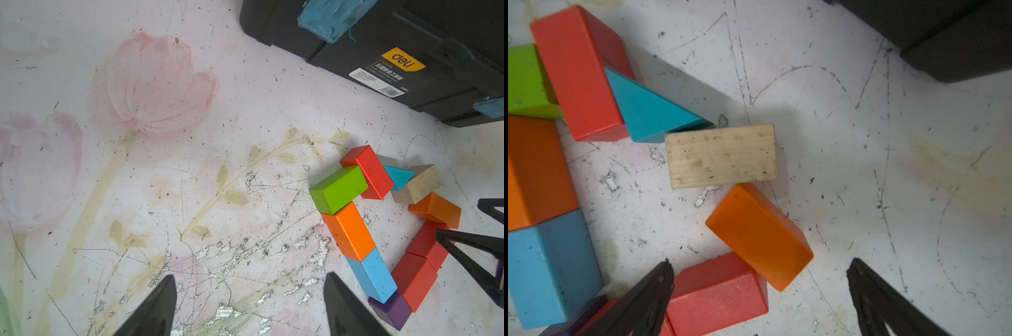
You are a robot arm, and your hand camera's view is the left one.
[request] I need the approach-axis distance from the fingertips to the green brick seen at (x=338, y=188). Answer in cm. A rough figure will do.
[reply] Close to 15 centimeters.
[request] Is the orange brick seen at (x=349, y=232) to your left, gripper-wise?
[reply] no
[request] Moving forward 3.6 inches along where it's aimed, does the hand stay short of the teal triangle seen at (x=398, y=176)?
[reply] yes
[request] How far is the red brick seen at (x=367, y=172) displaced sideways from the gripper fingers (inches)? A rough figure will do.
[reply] Probably 6 inches to the right.
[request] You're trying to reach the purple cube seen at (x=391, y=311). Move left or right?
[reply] I'd say right.
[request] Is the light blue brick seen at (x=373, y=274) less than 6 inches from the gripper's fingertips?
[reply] no
